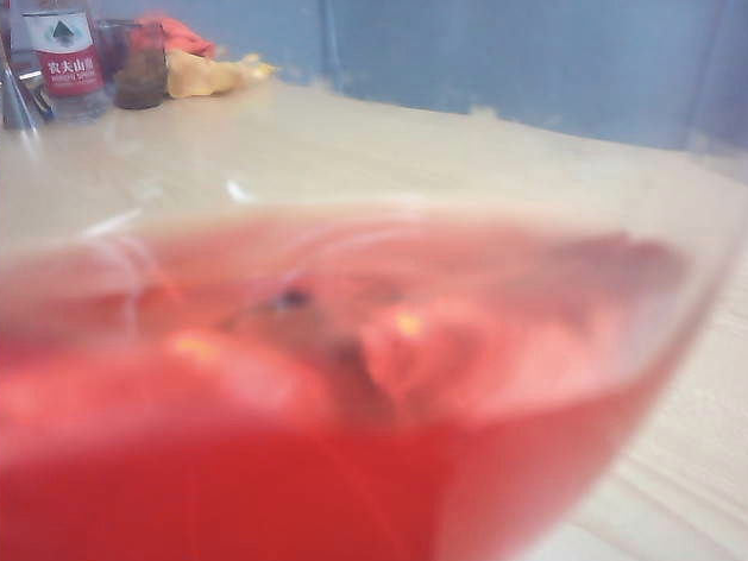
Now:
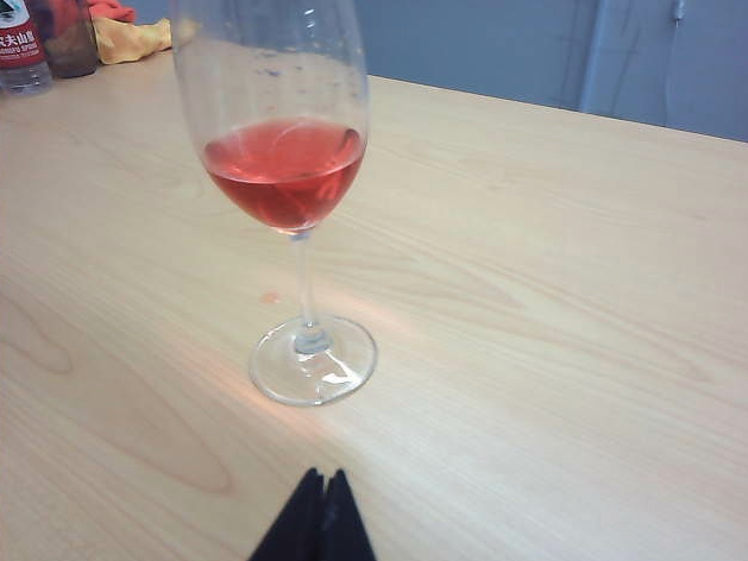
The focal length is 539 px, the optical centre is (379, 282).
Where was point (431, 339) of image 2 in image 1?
out of view
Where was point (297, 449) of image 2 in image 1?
out of view
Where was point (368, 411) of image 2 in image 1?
out of view
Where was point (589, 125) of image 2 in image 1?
out of view
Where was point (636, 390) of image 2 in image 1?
out of view
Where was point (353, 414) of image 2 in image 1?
out of view
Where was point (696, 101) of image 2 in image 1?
out of view
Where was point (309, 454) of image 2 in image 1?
out of view
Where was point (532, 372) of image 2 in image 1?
out of view
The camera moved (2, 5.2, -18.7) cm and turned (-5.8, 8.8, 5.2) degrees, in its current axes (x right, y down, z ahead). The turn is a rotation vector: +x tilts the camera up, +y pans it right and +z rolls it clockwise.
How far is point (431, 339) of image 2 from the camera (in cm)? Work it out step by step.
Same point in image 1: out of view, so can't triangulate
Depth by eye ≈ 32.9 cm
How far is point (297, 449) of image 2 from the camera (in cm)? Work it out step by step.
Same point in image 1: out of view, so can't triangulate
Depth by eye ≈ 26.8 cm
